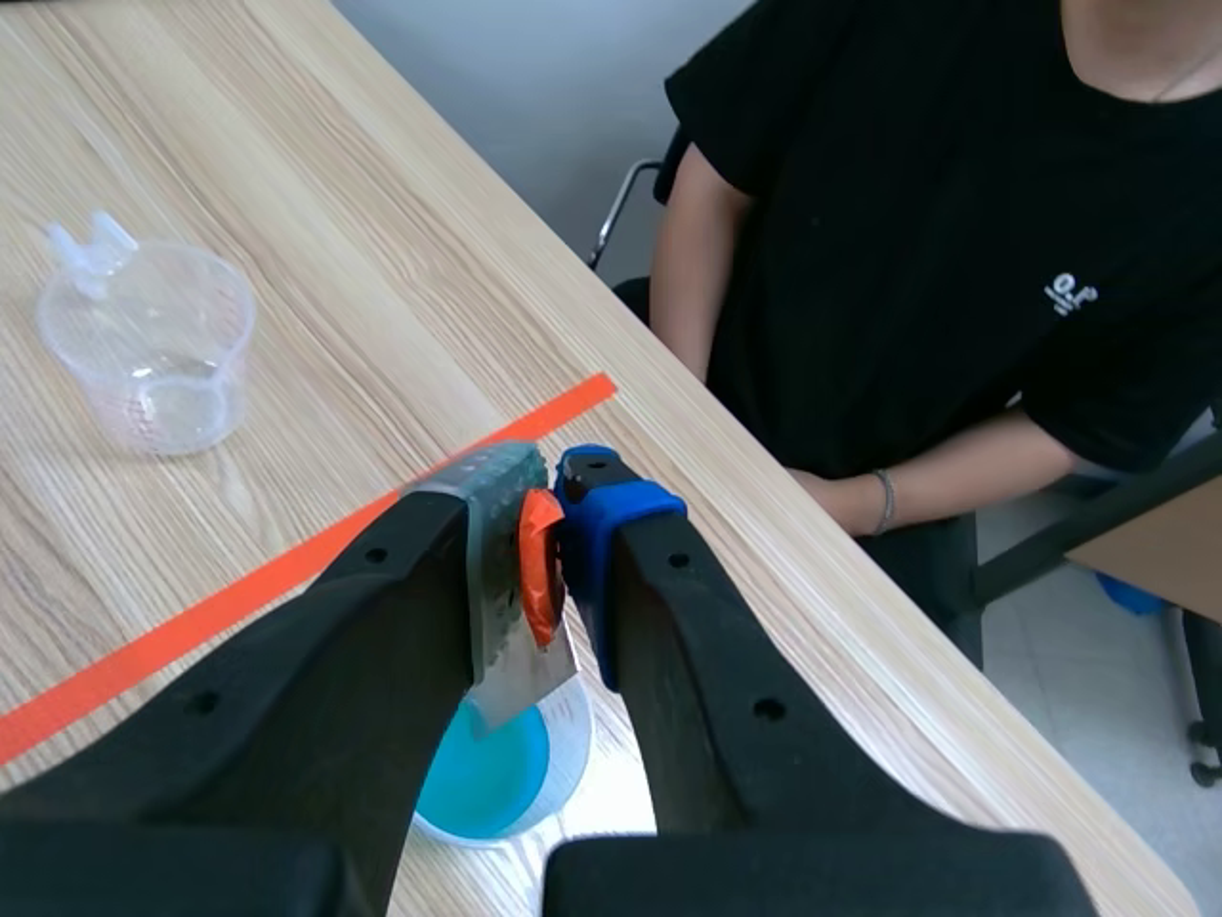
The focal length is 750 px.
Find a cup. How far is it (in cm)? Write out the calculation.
Position in the image: (146, 319)
Endpoints: (131, 447), (154, 242)
Size in the image = √((154 − 131)² + (447 − 242)²) = 206 px
Physical size ≈ 11.1 cm
Depth = focal length × physical size / size in the image = 750 × 11.1 / 206 = 40.4 cm
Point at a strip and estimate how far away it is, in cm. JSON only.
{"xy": [104, 679], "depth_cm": 35.5}
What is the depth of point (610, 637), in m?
0.107
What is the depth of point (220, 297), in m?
0.411
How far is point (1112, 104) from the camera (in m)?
0.520
